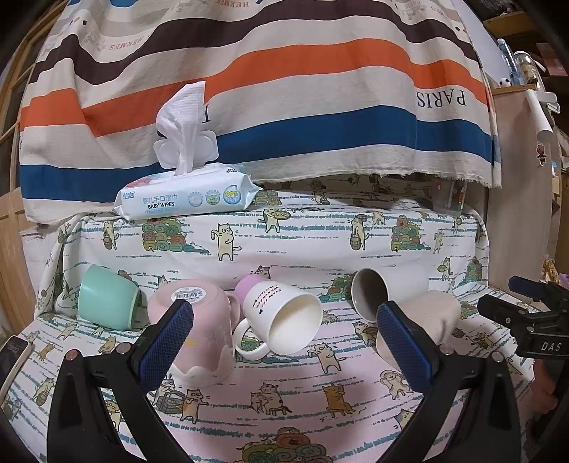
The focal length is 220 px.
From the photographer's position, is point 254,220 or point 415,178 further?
point 415,178

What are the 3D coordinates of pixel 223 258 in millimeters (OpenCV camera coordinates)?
(-82, 28, 292)

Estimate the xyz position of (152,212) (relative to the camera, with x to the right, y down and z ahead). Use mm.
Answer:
(-181, -35, 264)

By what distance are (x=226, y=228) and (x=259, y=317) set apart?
0.427 ft

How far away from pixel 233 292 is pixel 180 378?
15.4 cm

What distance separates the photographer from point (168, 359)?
0.074 metres

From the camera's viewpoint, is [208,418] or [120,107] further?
[120,107]

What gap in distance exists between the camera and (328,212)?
320 mm

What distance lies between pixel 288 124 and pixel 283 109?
29 mm

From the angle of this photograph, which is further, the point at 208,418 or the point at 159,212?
the point at 159,212

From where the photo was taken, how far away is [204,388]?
0.173 m

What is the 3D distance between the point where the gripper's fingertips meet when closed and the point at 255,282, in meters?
0.156

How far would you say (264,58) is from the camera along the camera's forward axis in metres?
0.273

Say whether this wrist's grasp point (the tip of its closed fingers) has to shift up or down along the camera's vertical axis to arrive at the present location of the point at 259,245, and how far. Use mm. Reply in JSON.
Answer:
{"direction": "up", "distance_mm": 25}

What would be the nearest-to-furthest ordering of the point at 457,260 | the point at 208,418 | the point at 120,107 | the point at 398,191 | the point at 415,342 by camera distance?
the point at 415,342 → the point at 208,418 → the point at 120,107 → the point at 457,260 → the point at 398,191

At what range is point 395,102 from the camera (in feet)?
0.858

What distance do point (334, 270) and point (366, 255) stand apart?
0.185 feet

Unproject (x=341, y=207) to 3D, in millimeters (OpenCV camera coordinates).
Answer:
(99, -52, 364)

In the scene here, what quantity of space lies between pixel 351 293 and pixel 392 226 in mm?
134

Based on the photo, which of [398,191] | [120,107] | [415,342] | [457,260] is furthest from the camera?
[398,191]

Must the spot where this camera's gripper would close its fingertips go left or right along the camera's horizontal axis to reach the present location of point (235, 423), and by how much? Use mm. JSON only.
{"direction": "left", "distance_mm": 41}

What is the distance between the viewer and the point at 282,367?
212 mm

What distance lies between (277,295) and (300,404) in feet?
0.390

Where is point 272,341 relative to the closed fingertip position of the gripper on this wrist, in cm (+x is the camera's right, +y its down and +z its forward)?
(-1.3, 8.7, 10.8)

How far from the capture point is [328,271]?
330 mm

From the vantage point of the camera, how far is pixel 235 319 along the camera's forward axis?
0.856 feet

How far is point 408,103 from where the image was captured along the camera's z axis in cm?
27.3
